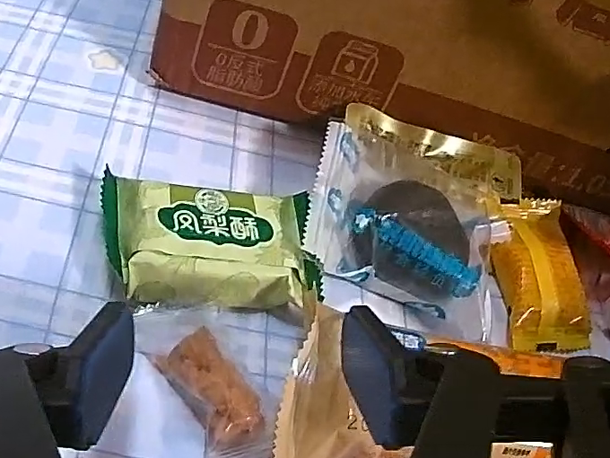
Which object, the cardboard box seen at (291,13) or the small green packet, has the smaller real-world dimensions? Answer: small green packet
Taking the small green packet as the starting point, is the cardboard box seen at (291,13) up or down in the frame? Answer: up
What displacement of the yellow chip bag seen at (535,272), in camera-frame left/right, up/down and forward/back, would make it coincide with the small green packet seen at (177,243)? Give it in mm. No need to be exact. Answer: left by 136 / up by 18 / back by 36
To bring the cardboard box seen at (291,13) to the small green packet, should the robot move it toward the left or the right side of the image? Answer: left
